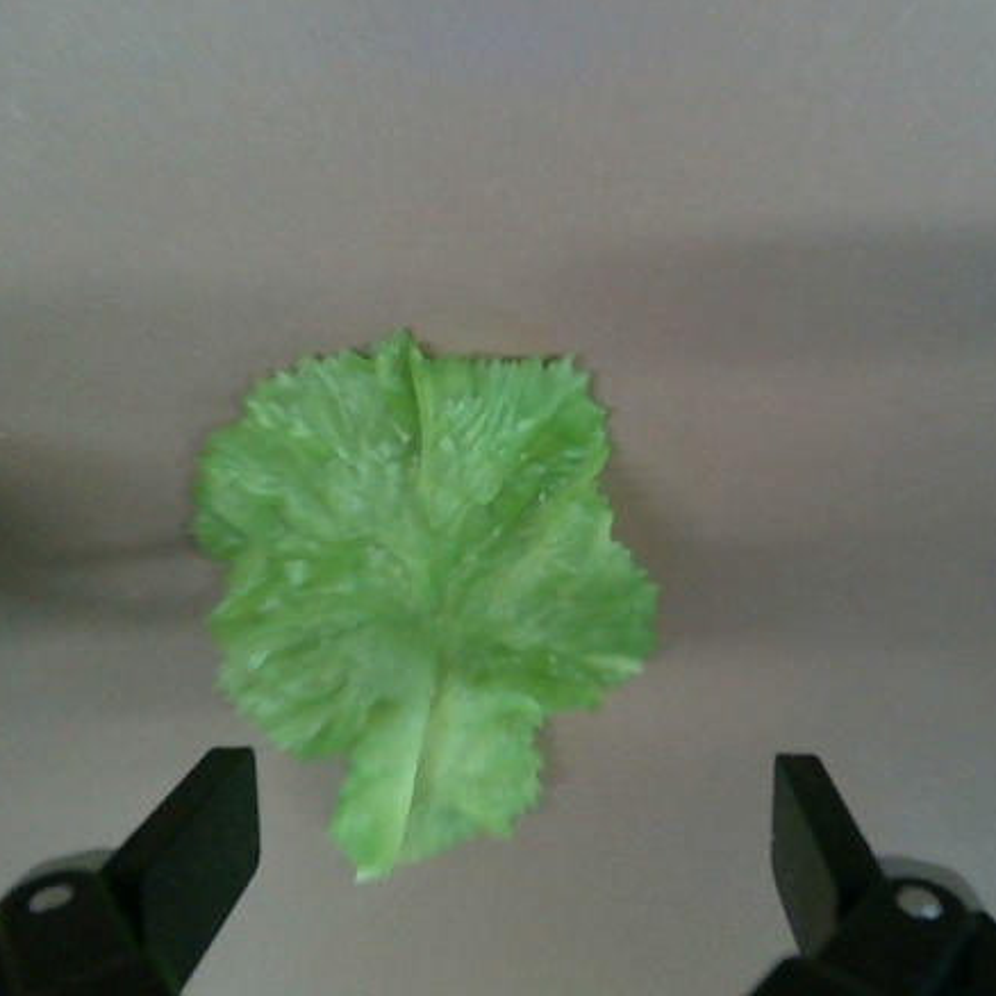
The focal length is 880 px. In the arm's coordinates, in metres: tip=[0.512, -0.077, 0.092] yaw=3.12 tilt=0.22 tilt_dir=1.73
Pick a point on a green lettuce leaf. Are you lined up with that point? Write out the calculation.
Green lettuce leaf: pixel (435, 592)
Spot straight below the gripper: (525, 599)
Offset right in the image ≈ -0.023 m
Offset up in the image ≈ 0.001 m
Image right, in the arm's axes = (cos(yaw), sin(yaw)) = (cos(3.12), sin(3.12)) = (-1.000, 0.022)
Image up, in the arm's axes = (-sin(yaw), cos(yaw)) = (-0.022, -1.000)
Move = offset right × image right + offset up × image up = -0.023 × (-1.000, 0.022) + 0.001 × (-0.022, -1.000) = (0.023, -0.002) m
Goal = tip + move = (0.512, -0.077) + (0.023, -0.002) = (0.535, -0.079) m
Length of the move = √(0.023² + (-0.002)²) = 0.023 m
Lined up (within 0.02 m)? 0.023 ≥ 0.02, so no
